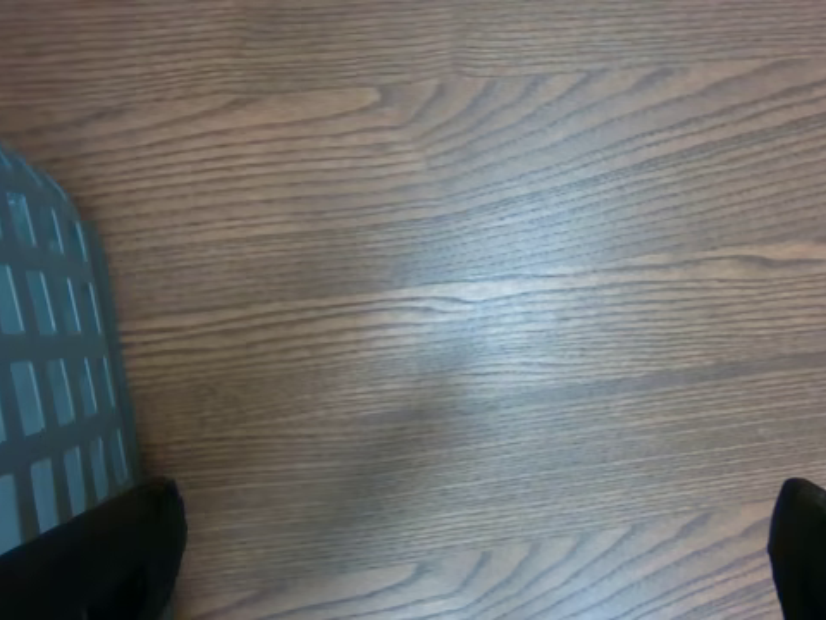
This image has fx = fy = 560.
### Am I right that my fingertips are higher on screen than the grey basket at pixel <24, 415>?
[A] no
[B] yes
A

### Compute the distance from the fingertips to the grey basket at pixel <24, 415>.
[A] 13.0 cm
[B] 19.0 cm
B

